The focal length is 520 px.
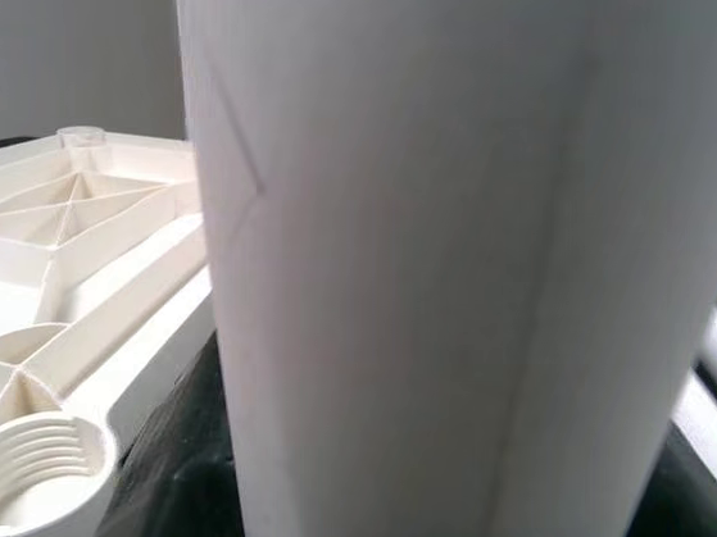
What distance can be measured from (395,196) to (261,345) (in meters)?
0.023

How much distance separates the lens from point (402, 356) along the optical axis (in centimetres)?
5.2

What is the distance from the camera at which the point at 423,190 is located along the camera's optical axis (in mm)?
45

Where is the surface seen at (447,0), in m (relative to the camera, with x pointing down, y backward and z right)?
(-0.021, -0.040, 0.007)

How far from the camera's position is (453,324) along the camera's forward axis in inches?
1.98

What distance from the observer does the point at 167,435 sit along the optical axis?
6.2cm

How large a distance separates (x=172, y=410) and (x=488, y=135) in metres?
0.050

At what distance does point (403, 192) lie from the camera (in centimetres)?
4.5

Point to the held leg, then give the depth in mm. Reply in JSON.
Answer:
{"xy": [416, 273], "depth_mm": 48}

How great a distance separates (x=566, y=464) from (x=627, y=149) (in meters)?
0.036

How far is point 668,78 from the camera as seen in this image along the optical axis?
4.3 cm

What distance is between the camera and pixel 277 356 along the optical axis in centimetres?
5.6

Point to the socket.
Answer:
(23, 468)

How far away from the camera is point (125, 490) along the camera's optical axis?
60 mm

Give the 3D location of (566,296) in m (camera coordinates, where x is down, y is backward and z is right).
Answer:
(0.003, -0.050, 0.020)
